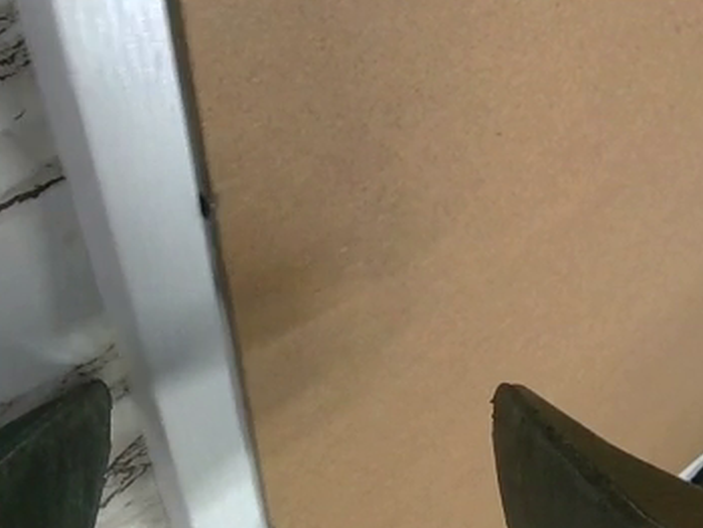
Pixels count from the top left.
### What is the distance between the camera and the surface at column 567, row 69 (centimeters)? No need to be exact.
Approx. 18 centimeters.

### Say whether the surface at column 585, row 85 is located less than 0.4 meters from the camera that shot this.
Yep.

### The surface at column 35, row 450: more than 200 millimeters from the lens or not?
Nope.

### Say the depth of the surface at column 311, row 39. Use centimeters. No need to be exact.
Approx. 13 centimeters.

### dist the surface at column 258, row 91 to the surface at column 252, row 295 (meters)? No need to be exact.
Approx. 0.04 meters.

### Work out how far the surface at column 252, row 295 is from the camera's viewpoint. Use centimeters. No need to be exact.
Approx. 15 centimeters.

